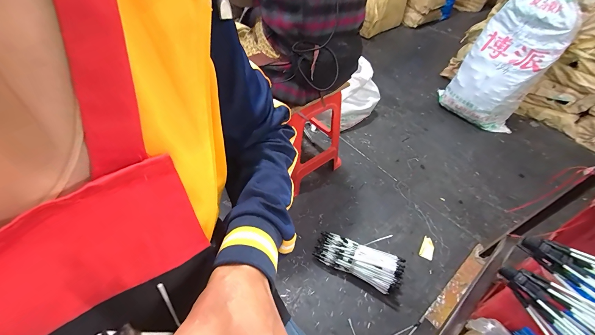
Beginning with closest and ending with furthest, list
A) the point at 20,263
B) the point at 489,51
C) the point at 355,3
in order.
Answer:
1. the point at 20,263
2. the point at 355,3
3. the point at 489,51

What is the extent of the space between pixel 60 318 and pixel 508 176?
1668mm

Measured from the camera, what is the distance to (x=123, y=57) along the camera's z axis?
132 millimetres

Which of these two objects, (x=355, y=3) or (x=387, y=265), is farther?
(x=387, y=265)

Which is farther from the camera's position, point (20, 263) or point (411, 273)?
point (411, 273)

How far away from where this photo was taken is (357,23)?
0.762m

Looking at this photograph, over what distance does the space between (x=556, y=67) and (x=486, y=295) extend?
135.8cm

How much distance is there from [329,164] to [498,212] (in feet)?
2.603

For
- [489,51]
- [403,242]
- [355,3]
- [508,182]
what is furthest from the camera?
[489,51]

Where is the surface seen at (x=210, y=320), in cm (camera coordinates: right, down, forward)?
(-5.5, 9.8, 16.7)

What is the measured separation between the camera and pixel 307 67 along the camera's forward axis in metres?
0.728

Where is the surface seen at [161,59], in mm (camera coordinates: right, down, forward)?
(-77, -61, 148)

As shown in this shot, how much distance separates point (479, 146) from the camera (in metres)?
1.514

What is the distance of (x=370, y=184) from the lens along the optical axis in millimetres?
1266

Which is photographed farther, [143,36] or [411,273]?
[411,273]

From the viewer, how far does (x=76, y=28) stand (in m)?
0.125

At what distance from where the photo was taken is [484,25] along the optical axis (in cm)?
153.7

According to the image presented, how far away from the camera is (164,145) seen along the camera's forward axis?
155mm

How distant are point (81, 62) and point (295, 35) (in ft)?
2.120

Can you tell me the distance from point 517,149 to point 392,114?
2.318ft

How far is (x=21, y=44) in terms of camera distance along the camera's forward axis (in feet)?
0.374

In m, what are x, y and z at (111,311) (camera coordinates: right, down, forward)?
(-0.125, 0.097, 0.177)

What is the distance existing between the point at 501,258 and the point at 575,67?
47.45 inches
